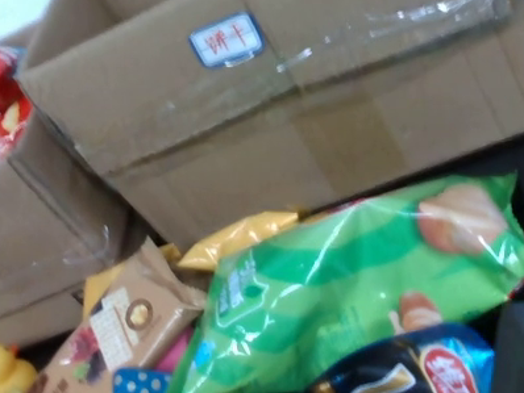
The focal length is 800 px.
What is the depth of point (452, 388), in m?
0.333
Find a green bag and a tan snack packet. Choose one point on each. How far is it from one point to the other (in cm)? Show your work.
Green bag: at (420, 255), depth ≈ 36.9 cm
Tan snack packet: at (146, 308), depth ≈ 45.9 cm
Difference across the image ≈ 14.3 cm
Depth difference = 45.9 - 36.9 = 9.0 cm
Total distance = sqrt(difference across the image^2 + depth difference^2) = sqrt(14.3^2 + 9.0^2) = 16.9 cm
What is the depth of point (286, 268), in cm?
38.5
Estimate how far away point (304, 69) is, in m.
0.454
